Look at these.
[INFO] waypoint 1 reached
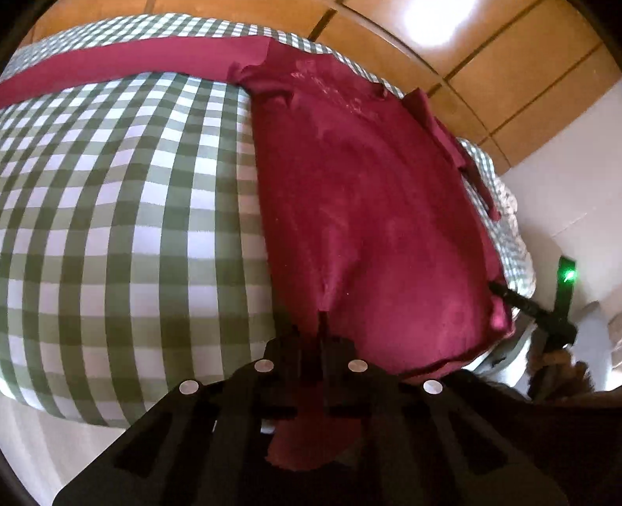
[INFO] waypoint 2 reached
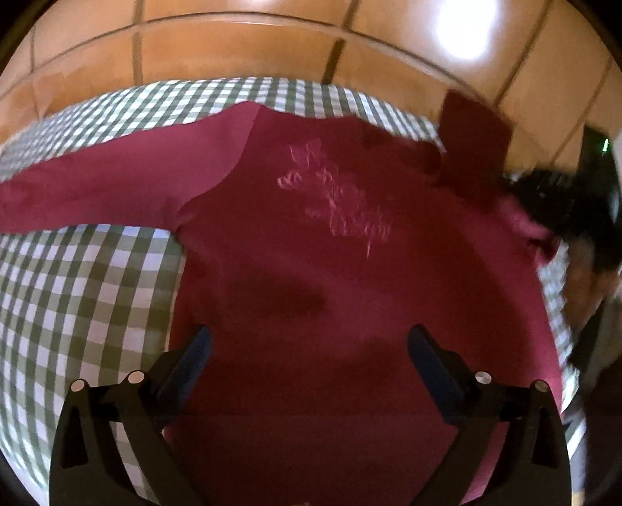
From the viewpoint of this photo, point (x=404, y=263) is 18.2 cm away.
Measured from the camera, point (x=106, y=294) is 12.3 cm away.
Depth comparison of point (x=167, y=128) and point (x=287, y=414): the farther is point (x=167, y=128).
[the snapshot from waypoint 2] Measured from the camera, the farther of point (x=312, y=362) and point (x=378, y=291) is point (x=378, y=291).
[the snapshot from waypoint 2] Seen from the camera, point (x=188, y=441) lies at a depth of 8.8 cm.
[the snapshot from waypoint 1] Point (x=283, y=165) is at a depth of 15.7 cm.
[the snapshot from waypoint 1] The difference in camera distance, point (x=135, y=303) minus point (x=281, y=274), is -4.3 cm.
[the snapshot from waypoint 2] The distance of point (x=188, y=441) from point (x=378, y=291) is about 15.5 cm.
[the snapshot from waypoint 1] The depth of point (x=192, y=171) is 12.7 cm.
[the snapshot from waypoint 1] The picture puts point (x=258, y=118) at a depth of 17.9 cm.
